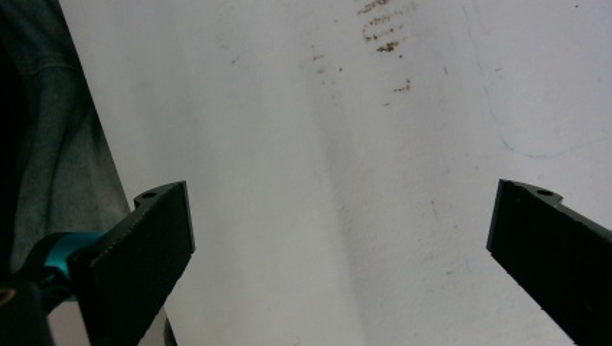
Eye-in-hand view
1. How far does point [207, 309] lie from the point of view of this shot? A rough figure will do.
0.26 meters
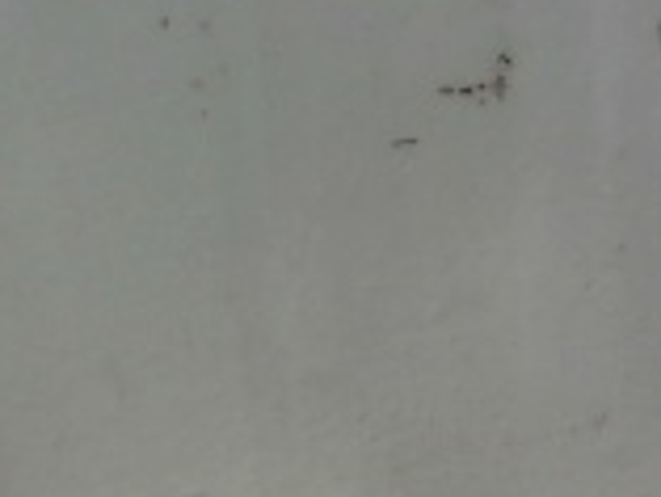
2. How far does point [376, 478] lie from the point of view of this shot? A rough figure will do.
0.19 meters
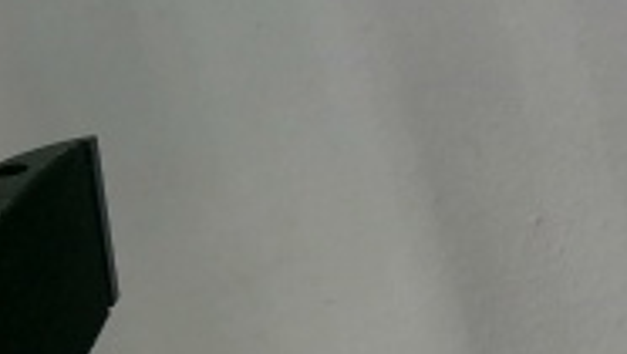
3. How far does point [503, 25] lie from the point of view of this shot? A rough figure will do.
0.22 meters
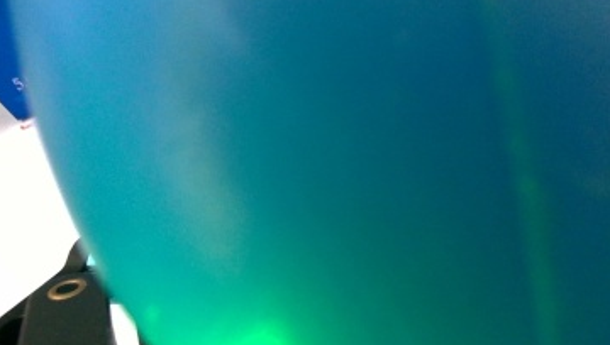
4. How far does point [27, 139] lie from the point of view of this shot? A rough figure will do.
0.30 meters
